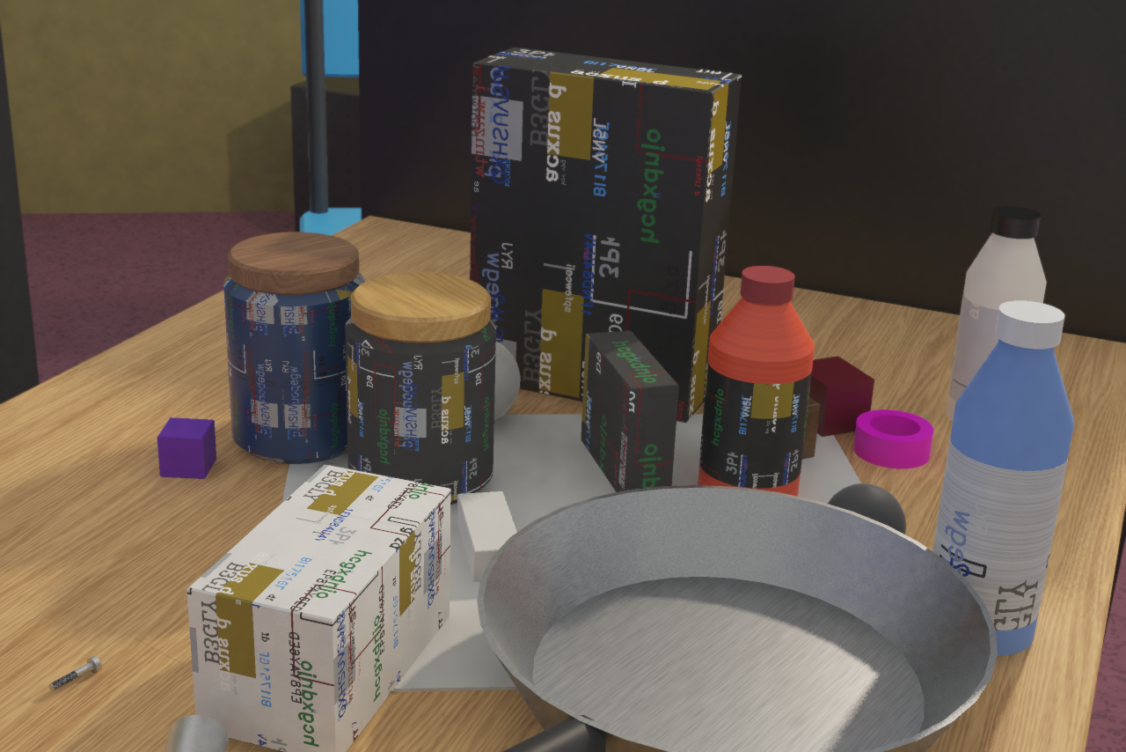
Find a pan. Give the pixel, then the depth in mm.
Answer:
[732, 626], 758 mm

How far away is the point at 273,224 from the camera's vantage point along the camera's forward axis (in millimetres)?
3770

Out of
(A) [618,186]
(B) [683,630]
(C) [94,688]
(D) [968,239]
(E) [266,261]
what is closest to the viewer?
(C) [94,688]

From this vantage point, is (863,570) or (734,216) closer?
(863,570)

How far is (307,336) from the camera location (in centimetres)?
87.8

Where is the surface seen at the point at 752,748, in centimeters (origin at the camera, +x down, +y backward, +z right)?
(16.6, -66.6, 8.4)

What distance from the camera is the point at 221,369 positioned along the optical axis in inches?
41.35

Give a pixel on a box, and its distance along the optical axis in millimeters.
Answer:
(628, 411), 861 millimeters

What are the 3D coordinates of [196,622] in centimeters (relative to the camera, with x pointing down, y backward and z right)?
(10.6, -64.6, -15.8)

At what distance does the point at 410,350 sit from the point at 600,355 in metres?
0.133

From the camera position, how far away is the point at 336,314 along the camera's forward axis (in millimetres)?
883

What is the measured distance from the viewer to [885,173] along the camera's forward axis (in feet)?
3.927

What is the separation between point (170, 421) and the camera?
90.5cm

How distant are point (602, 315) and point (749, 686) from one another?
0.341m

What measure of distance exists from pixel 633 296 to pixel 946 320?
1.120 ft

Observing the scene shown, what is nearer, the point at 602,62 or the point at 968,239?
the point at 602,62

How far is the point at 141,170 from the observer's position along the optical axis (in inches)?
148.66

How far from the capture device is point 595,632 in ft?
2.453

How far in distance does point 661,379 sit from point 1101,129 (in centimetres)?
46.8
